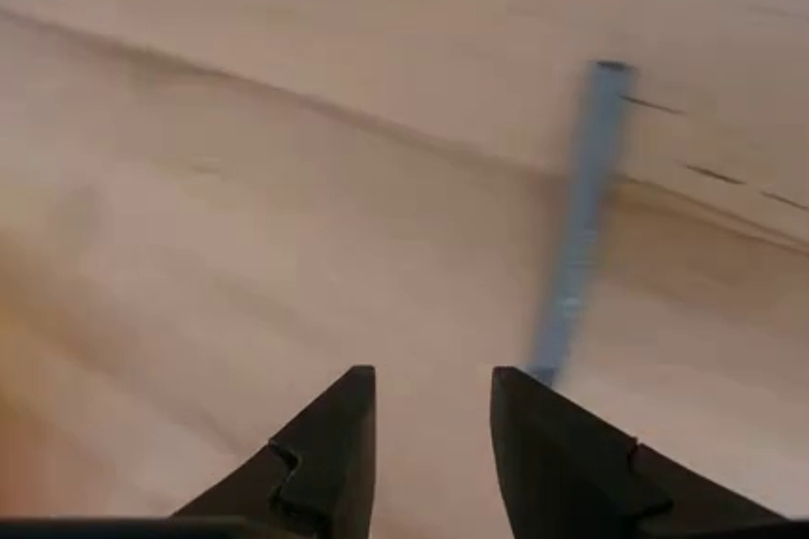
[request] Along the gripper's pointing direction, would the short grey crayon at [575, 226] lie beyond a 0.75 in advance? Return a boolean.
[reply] true
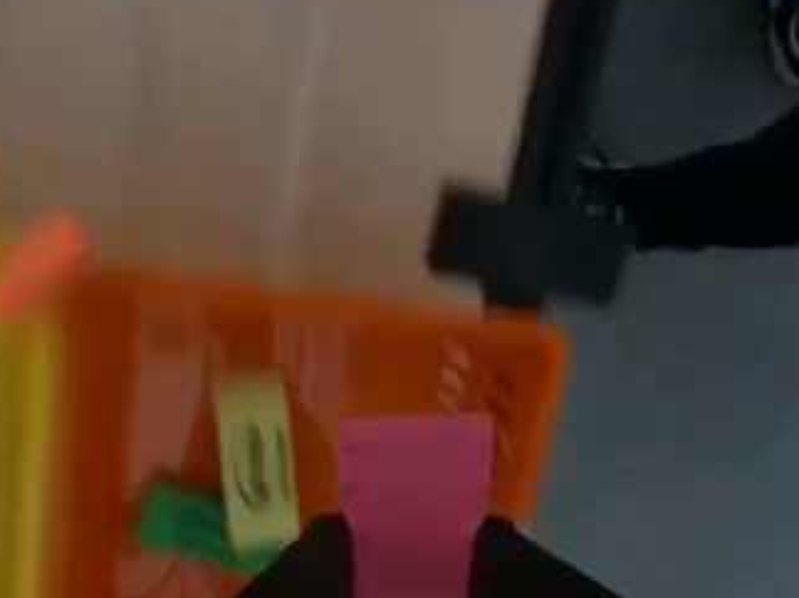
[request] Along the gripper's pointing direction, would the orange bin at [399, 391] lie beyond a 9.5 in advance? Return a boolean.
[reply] false
